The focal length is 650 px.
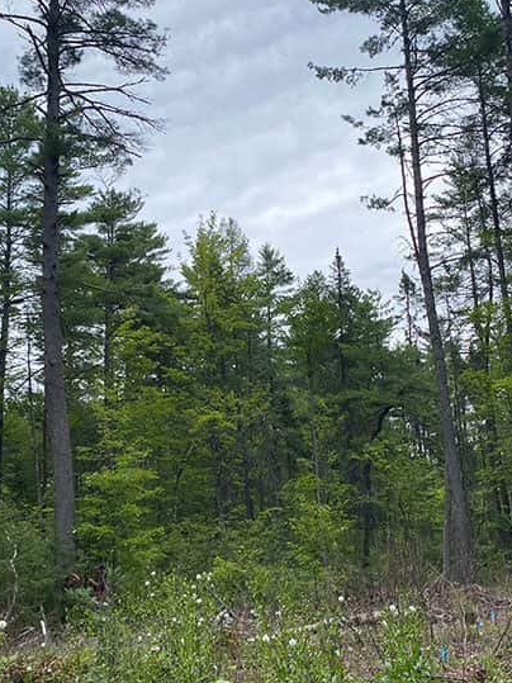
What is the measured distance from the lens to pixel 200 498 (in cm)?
2212

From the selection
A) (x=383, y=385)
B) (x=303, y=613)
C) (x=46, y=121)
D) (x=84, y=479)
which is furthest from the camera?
(x=383, y=385)

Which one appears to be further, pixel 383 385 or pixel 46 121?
pixel 383 385

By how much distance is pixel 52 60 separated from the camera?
45.4ft

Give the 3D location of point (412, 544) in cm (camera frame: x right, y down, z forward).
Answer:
(182, 236, 723)

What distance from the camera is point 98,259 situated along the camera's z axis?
901 inches

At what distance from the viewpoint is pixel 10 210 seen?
69.4 feet

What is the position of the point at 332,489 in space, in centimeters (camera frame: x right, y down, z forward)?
(244, 474, 2018)

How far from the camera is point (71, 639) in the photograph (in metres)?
7.68

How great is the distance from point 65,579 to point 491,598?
7.11 m

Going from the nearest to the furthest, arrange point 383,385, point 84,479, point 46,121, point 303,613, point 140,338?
point 303,613 → point 46,121 → point 84,479 → point 140,338 → point 383,385

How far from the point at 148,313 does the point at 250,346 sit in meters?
3.96

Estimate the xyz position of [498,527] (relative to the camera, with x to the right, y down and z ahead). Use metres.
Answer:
(7.95, 6.11, 20.18)

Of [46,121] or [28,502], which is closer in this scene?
[46,121]

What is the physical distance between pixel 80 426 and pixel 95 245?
606 centimetres

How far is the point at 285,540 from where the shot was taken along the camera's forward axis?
65.3ft

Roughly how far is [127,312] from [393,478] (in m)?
10.4

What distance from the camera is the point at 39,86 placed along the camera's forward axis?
14.1 meters

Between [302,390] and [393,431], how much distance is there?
6.27 meters

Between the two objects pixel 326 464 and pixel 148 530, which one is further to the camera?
pixel 326 464

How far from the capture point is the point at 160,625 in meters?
5.58

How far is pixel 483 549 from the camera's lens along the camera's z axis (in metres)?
16.3

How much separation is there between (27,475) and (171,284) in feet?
28.3
